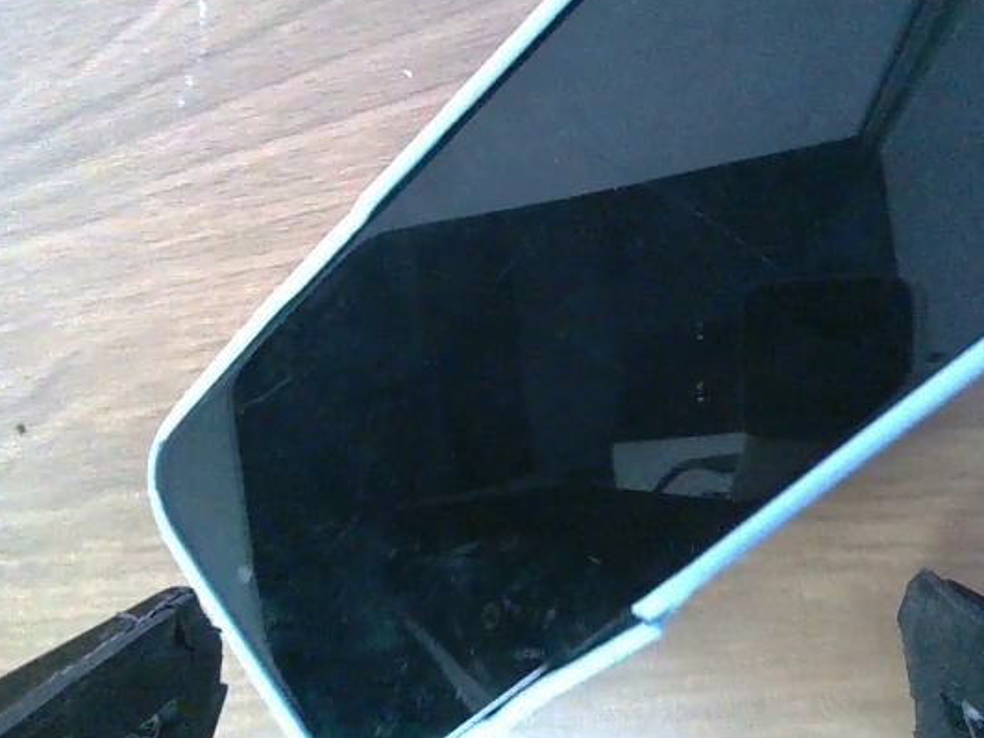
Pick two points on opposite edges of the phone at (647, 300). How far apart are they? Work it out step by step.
Physical size ≈ 7.6 cm
Opposite edges: (471, 79), (808, 502)
Size in pixels = √((808 − 471)² + (502 − 79)²) = 541 px
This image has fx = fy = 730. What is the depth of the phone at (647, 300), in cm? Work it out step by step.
Distance from the camera = focal length × physical size ÷ size in pixels = 730 × 7.6 ÷ 541 = 10.3 cm
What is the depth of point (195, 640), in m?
0.088
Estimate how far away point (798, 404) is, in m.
0.092
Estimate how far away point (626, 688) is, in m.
0.112
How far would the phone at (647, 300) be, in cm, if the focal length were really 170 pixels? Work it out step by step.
Distance from the camera = focal length × physical size ÷ size in pixels = 170 × 7.6 ÷ 541 = 2.4 cm
